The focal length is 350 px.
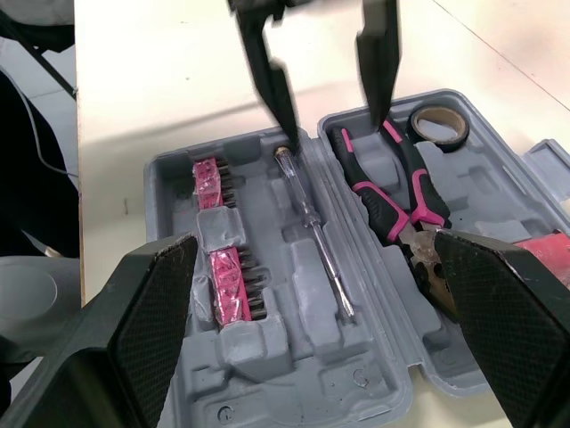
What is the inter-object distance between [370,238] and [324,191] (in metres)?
0.045

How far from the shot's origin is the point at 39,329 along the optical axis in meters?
0.301

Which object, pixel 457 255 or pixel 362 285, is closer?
pixel 457 255

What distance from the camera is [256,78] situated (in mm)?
172

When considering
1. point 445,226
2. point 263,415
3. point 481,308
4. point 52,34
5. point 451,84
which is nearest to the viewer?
point 481,308

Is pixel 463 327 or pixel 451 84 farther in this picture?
pixel 451 84

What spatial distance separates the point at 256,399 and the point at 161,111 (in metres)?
0.253

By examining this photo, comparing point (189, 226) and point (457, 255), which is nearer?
point (457, 255)

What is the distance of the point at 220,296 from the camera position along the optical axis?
194 millimetres

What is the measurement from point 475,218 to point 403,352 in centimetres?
10.1

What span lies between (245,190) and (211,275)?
0.228 ft

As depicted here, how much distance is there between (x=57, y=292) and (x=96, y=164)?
128mm

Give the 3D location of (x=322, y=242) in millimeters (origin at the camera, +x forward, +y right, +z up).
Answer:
(212, 23, -17)

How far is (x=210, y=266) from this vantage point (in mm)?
206

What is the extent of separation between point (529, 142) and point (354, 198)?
0.502 feet

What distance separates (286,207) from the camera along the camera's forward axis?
23.5cm

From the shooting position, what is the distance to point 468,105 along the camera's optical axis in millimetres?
266

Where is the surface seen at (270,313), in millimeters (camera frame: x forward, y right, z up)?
(191, -8, -54)

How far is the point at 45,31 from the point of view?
0.854 meters

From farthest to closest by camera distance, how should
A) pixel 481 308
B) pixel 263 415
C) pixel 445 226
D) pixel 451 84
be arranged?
pixel 451 84
pixel 445 226
pixel 263 415
pixel 481 308

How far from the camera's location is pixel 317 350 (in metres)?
0.179

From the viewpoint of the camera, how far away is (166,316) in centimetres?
7.5

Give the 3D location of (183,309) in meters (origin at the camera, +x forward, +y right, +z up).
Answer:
(0.085, -0.025, -0.023)
